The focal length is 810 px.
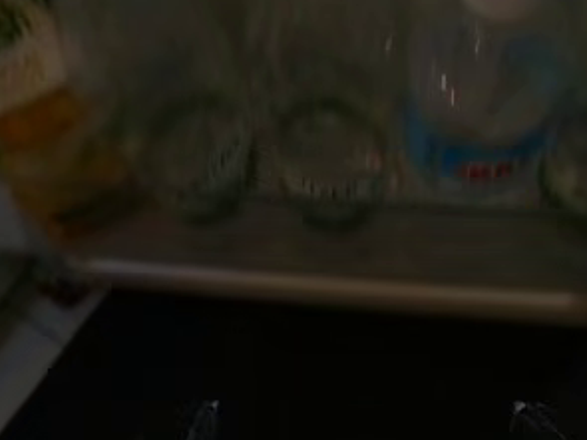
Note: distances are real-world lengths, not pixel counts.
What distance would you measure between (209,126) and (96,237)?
12.6 cm

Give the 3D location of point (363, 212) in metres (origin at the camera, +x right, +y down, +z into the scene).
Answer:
(0.032, -0.003, 0.377)

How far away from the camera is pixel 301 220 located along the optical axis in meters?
0.40

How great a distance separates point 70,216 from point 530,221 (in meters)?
0.23

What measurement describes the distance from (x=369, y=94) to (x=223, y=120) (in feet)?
0.22

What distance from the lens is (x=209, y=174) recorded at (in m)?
0.37

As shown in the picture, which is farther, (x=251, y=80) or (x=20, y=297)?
(x=20, y=297)

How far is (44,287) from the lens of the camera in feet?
2.58

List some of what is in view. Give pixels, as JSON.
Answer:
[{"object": "white-capped bottle", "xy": [488, 68]}]

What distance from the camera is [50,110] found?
0.35 m

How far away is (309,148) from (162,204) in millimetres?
87

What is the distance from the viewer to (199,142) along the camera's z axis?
0.36m

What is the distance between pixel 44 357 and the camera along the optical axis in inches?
29.85

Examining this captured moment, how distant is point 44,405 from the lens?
73.5 cm

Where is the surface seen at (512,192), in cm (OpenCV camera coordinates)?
(9.3, -1.2, 34.8)

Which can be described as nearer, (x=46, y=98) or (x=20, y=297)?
(x=46, y=98)

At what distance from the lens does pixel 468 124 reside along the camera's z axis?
30.8cm

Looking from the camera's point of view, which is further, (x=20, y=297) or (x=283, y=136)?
(x=20, y=297)
